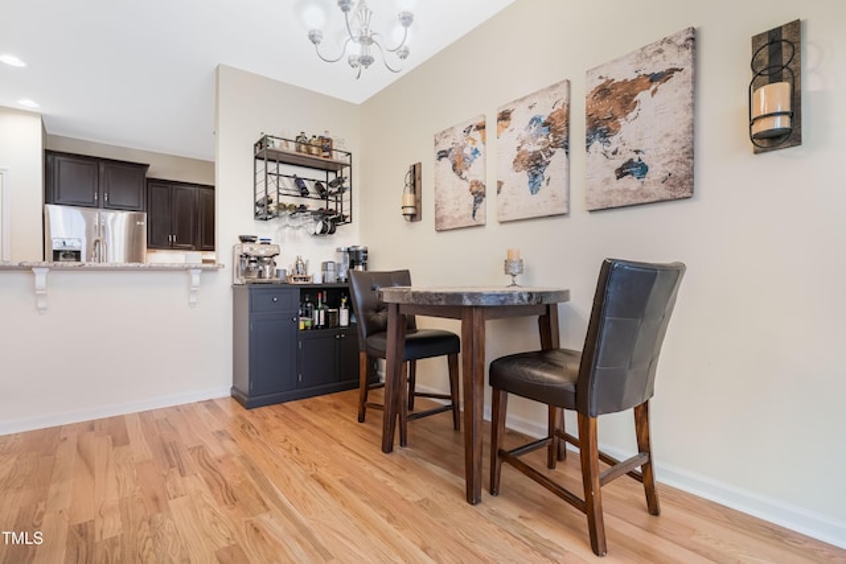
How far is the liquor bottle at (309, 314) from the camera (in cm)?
323.5
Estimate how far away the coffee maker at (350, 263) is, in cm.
371.1
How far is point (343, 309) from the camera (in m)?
3.328
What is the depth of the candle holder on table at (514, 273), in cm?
223.2
